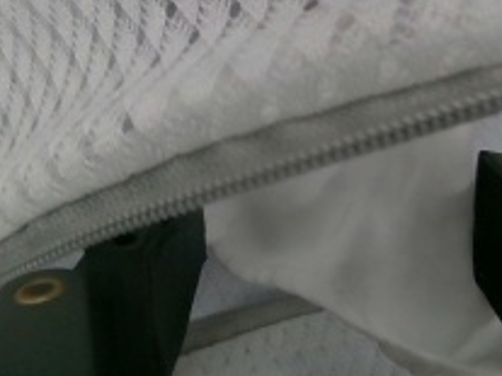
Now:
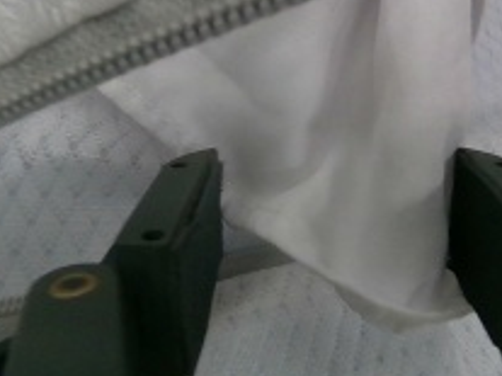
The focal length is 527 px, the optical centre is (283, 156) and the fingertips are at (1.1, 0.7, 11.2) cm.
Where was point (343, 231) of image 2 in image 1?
[368, 282]
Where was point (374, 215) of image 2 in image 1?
[401, 266]
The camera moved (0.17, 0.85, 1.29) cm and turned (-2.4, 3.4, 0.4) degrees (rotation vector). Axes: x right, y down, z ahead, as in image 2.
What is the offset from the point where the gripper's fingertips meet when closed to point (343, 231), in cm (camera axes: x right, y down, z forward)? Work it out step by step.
In image 1: (368, 282)
Lens distortion: small
Without the rotation = (368, 282) rotated by (2.4, -3.4, -0.4) degrees = (336, 258)
Parallax in y = 258 - 231 = 27 px
Pixels from centre = 258 - 156 = 102 px
Depth = (focal length * move down - pixels from centre * move ahead) / parallax = (527 * 0.85 - 102 * 1.29) / 27 = (447.95 - 131.58) / 27 = 316.37 / 27 = 11.7 cm
Right of the camera = (x - centre x) * depth / focal length = (343 - 283) * 11.7 / 527 = 1.3 cm
Down from the camera = (y - centre y) * depth / focal length = (231 - 156) * 11.7 / 527 = 1.7 cm
From the fingertips = (right, down, depth) - fingertips = (1.3, 1.7, 11.7) - (1.1, 0.7, 11.2) = (0.2, 1.0, 0.5) cm
If I closed now, would that point be between the fingertips? maybe
